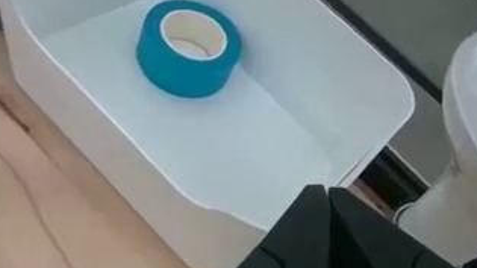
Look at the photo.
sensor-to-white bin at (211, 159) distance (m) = 0.292
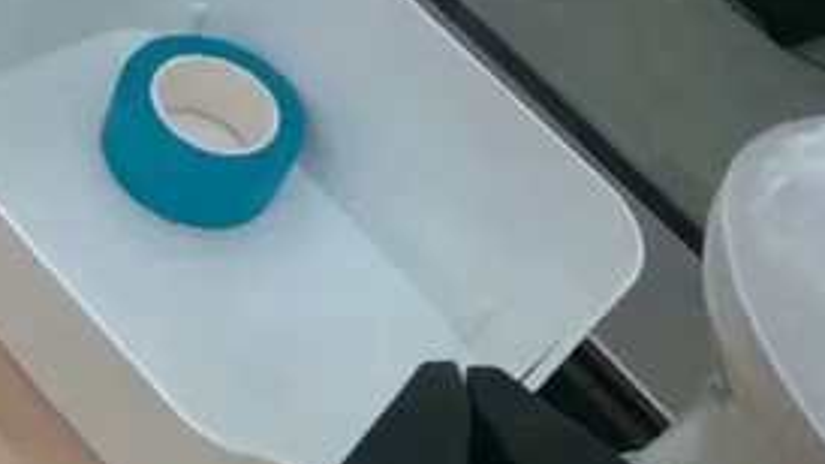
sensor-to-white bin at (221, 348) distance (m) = 0.294
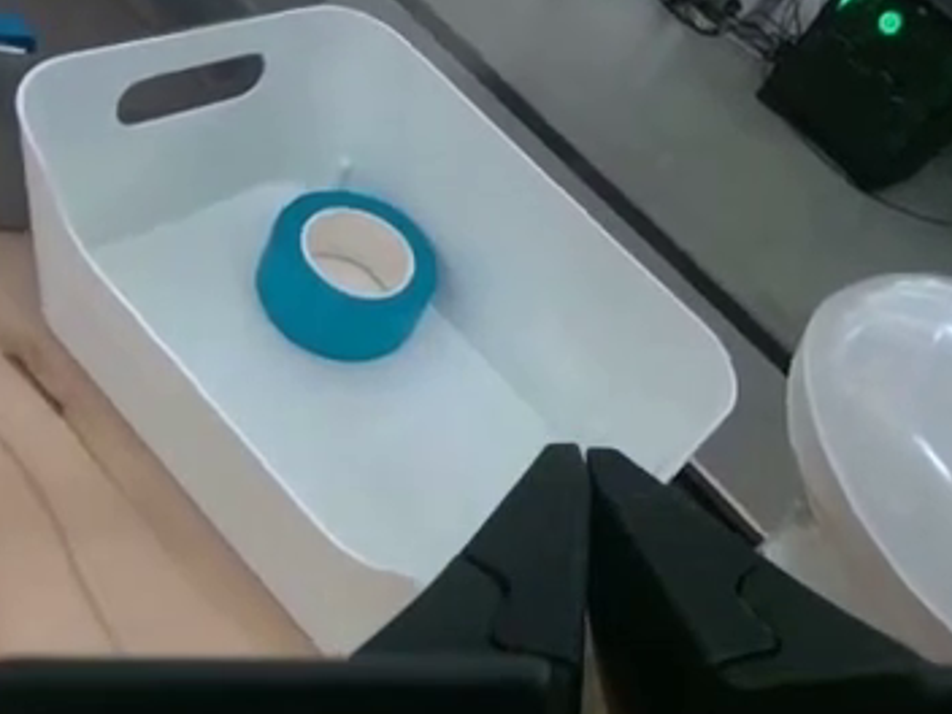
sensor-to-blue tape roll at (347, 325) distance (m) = 0.306
